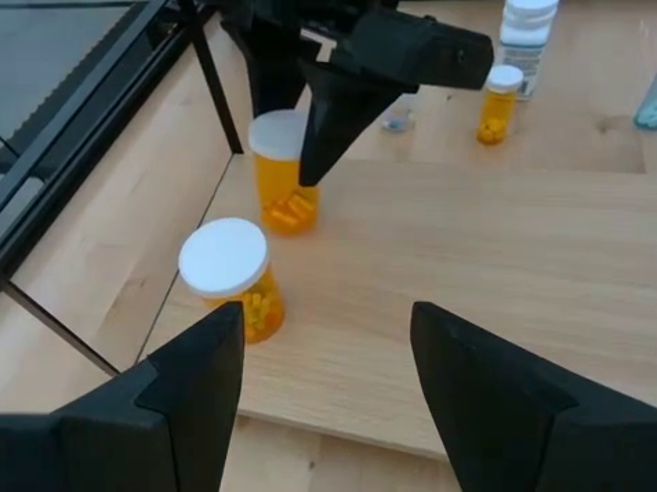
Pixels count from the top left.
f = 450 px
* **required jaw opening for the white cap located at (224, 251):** 2 inches.
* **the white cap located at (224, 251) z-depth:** 9 inches.
